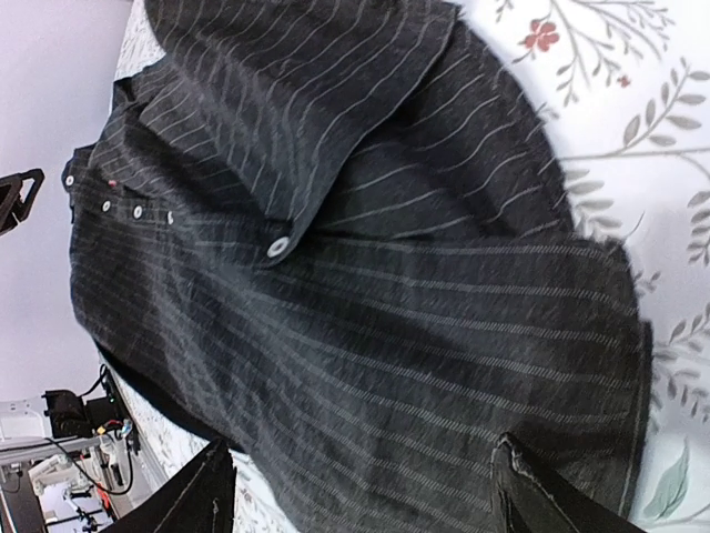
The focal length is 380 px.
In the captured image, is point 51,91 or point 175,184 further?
point 51,91

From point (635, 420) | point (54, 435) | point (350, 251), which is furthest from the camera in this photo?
point (54, 435)

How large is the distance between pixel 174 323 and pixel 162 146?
135mm

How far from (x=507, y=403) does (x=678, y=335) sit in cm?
5.8

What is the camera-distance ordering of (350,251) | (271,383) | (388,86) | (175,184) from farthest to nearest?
(175,184) → (271,383) → (350,251) → (388,86)

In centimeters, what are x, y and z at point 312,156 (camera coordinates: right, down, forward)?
(-1.6, -4.0, 13.4)

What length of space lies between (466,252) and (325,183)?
0.181 feet

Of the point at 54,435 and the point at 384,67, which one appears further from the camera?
the point at 54,435

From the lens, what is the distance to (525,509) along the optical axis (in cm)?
7.0

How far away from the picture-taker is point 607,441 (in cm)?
8.6

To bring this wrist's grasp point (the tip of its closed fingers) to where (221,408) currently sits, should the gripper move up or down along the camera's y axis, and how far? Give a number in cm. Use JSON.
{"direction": "down", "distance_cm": 3.0}

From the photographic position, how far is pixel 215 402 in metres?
0.22

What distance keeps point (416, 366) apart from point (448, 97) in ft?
0.31

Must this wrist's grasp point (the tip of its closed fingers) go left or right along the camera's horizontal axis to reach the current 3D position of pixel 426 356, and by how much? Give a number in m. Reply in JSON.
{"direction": "right", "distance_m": 0.022}

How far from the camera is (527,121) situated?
4.18 inches

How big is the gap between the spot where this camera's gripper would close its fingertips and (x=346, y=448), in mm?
45

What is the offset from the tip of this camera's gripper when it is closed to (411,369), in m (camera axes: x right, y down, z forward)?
(0.017, -0.017, 0.029)

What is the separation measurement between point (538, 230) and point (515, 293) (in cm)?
2.0

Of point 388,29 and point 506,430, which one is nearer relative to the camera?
point 506,430

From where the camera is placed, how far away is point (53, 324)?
0.62 m

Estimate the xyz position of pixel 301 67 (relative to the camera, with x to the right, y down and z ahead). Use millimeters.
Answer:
(-23, -81, 141)

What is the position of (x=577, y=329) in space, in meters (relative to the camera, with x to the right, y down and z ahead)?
(0.061, 0.018, 0.092)

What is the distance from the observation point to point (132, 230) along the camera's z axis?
0.36 meters

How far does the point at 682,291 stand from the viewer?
0.08 m

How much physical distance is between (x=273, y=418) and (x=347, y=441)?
0.163 ft

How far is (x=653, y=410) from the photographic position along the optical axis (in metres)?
0.09

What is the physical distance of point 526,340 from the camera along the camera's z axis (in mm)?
101
